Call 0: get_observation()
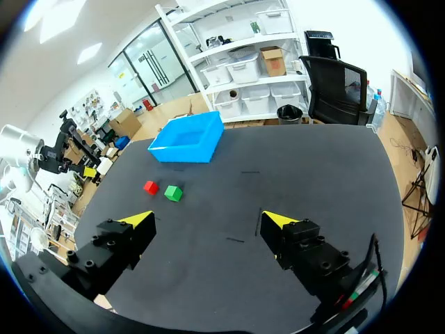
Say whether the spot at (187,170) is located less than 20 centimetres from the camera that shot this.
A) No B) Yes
A) No
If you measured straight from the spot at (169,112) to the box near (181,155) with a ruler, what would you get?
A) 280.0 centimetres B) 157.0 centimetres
A) 280.0 centimetres
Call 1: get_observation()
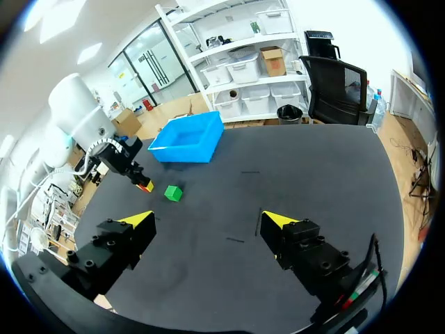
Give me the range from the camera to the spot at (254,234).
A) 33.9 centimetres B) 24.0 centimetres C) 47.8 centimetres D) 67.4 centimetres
B) 24.0 centimetres
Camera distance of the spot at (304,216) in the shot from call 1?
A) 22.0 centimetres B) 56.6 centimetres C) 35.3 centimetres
A) 22.0 centimetres
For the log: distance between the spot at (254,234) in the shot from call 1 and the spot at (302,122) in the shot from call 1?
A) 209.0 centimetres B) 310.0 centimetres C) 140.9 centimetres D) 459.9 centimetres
C) 140.9 centimetres
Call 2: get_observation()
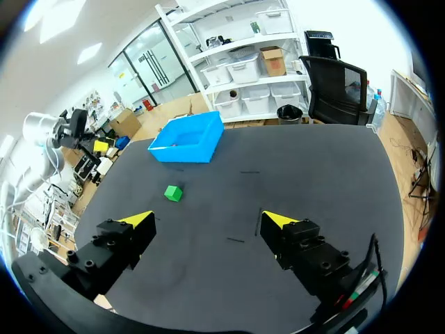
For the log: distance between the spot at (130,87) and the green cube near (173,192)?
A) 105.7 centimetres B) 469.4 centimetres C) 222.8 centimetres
B) 469.4 centimetres
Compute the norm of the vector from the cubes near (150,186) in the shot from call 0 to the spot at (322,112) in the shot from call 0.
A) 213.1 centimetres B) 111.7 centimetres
B) 111.7 centimetres
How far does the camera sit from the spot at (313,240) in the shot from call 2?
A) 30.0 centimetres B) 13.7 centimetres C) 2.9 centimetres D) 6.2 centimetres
D) 6.2 centimetres
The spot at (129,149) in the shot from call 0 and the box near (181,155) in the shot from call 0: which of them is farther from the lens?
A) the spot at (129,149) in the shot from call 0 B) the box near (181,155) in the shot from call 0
A) the spot at (129,149) in the shot from call 0
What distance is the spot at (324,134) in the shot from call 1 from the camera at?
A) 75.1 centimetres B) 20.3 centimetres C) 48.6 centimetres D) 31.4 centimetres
D) 31.4 centimetres
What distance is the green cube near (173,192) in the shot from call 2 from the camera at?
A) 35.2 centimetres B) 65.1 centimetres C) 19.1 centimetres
A) 35.2 centimetres
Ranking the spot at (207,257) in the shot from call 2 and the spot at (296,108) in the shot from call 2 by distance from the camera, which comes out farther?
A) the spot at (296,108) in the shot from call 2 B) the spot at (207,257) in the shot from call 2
A) the spot at (296,108) in the shot from call 2
